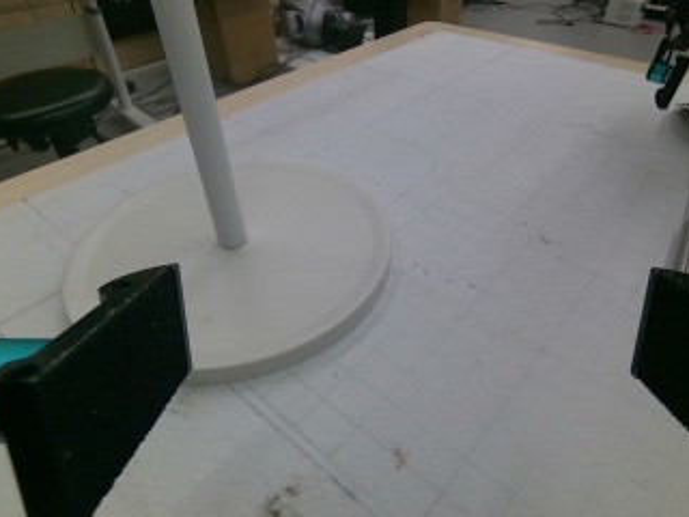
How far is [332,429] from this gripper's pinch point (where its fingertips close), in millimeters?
132

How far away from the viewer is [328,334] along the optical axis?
10.07 inches

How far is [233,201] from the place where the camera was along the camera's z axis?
0.29m

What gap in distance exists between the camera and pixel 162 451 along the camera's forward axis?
0.22m

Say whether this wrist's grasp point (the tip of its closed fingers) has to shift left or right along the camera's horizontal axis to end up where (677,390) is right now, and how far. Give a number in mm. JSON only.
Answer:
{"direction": "right", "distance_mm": 44}

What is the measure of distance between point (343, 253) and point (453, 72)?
381mm

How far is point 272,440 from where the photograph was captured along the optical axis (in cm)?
21.8

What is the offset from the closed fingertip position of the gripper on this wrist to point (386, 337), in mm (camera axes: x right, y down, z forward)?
(9, 37, 149)

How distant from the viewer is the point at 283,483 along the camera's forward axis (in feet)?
0.67

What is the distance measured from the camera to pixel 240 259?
30.1 centimetres

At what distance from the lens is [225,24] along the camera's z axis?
202.7cm

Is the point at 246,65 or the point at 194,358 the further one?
the point at 246,65

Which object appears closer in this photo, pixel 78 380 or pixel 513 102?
pixel 78 380

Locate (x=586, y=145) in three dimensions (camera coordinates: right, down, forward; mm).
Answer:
(224, -105, 421)

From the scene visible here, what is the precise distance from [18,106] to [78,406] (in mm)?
1251

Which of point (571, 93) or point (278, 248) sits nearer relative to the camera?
point (278, 248)

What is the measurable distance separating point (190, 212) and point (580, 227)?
0.28 metres

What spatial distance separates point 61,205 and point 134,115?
64.68 inches

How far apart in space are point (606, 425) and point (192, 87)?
0.26 m

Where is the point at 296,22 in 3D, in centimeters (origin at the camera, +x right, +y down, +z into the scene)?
(-24.4, -119.8, 237.8)

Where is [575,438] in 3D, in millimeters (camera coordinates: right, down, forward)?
(107, 83, 211)

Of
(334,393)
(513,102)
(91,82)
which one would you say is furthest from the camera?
(91,82)

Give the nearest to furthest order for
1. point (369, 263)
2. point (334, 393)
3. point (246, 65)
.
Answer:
point (334, 393) → point (369, 263) → point (246, 65)

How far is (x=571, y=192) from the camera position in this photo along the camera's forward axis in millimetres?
363

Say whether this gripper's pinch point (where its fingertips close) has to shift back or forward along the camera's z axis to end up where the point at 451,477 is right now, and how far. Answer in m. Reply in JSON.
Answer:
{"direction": "forward", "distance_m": 0.088}

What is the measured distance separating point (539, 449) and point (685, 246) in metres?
0.19

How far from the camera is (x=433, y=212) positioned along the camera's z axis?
0.35 meters
